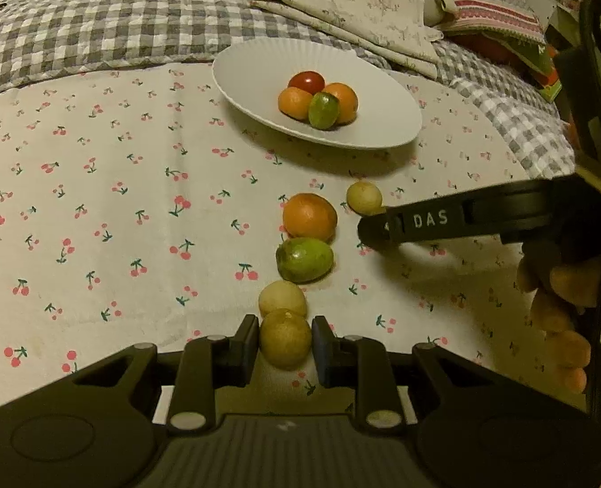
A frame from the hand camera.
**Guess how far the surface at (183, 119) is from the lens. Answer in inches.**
The camera is 10.8 in from the surface at (183, 119).

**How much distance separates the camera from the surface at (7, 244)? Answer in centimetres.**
The camera is 16.6 cm from the surface at (7, 244).

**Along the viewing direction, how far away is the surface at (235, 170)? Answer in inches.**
The camera is 9.9 in from the surface at (235, 170).

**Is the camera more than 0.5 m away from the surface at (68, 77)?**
No

